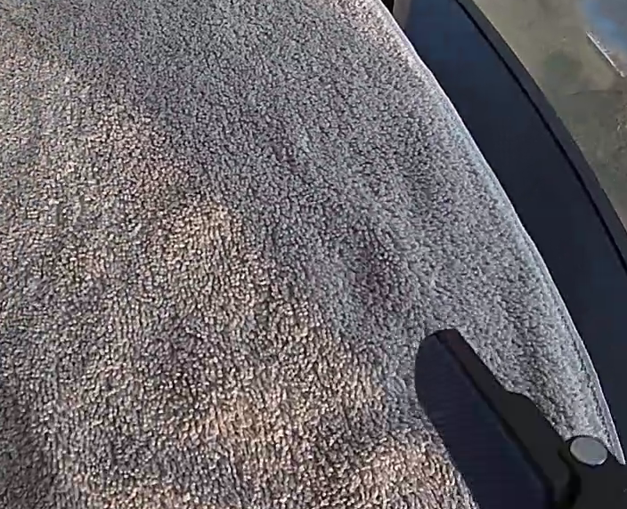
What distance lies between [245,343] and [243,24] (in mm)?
161

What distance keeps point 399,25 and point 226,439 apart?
22.2 cm

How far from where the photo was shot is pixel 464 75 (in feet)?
0.826

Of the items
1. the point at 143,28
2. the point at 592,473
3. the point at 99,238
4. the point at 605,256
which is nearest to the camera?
the point at 592,473

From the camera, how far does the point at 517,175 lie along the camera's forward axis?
22.2 cm

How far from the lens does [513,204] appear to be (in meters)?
0.214

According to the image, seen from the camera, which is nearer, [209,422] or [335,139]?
[209,422]

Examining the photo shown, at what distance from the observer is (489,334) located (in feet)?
0.584

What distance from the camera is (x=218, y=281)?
180mm

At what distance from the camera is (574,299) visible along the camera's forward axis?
195 mm

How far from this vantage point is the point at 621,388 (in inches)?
7.00

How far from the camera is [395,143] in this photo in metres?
0.217

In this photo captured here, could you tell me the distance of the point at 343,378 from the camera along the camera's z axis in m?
0.167

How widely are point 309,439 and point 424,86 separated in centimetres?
15.9

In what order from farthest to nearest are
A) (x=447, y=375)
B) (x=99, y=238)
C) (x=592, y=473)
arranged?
(x=99, y=238) > (x=447, y=375) > (x=592, y=473)

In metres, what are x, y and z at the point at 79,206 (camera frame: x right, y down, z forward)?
(-0.086, -0.017, 0.188)

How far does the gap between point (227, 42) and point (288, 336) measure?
146mm

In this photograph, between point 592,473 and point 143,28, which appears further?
point 143,28

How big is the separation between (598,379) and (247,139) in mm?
166

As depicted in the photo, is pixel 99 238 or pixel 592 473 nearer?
pixel 592 473

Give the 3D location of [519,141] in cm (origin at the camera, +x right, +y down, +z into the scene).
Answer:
(9.6, -4.8, 23.3)

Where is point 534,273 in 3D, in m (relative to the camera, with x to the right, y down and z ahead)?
(0.083, 0.009, 0.192)

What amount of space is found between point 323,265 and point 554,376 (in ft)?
0.295
